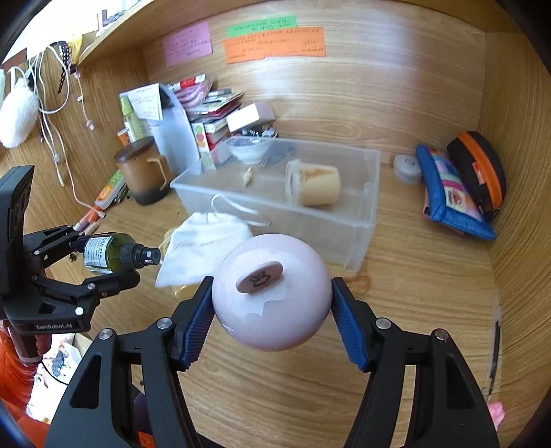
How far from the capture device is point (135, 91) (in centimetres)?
29.2

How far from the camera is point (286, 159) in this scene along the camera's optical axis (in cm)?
34.3

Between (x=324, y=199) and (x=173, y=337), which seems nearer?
(x=173, y=337)

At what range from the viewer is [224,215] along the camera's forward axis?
24.6 centimetres

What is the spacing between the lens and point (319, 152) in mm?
308

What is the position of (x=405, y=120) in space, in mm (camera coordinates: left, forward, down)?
(-254, 308, -207)

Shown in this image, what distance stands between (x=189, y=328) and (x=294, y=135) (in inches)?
17.21

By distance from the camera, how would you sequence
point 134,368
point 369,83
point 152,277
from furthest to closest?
point 369,83 → point 152,277 → point 134,368

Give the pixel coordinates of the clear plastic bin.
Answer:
[364,220]

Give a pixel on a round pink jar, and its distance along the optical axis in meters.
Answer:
[272,292], 0.086 meters

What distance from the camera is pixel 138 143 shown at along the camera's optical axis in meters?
0.323

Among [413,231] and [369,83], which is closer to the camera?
[413,231]

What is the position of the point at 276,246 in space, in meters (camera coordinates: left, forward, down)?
(-0.002, 0.101, 0.008)

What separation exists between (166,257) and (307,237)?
155mm

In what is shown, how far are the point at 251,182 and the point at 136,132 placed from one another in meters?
0.300

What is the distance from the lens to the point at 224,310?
89 millimetres

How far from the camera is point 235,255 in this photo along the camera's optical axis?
0.101 meters

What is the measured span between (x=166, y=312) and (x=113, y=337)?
0.175 metres

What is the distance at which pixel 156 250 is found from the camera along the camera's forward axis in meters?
0.150

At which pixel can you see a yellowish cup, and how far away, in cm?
[316, 184], 27.3 cm
